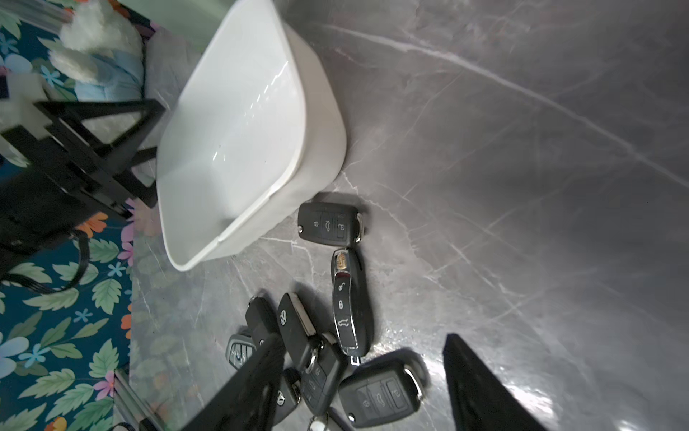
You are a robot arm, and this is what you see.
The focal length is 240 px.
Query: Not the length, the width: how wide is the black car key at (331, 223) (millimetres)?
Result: About 33mm, judging by the image.
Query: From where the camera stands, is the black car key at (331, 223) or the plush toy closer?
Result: The black car key is in front.
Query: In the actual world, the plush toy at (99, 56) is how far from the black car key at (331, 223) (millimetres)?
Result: Straight line: 616mm.
